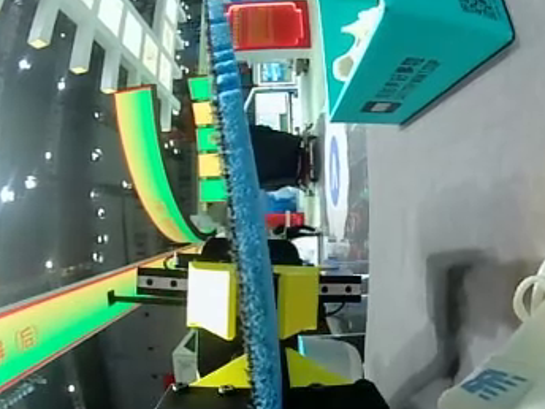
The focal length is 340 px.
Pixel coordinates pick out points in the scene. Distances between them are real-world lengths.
The point at [19, 103] lies at a distance from the point at [27, 335] of about 4.24m.
Of the point at [453, 110] and the point at [95, 22], the one sitting further away is the point at [95, 22].
The photo places the point at [57, 73] at a depth of 5.56m.
The point at [19, 103] appears at a camera distance of 4.70m.
The photo places the point at [27, 335] at a depth of 4.56m.
The scene depth at the point at [442, 57] is 0.30m.
The point at [95, 22] and the point at [453, 110] sit about 8.37m from each other.
The photo places the point at [13, 397] at a depth of 3.90m.
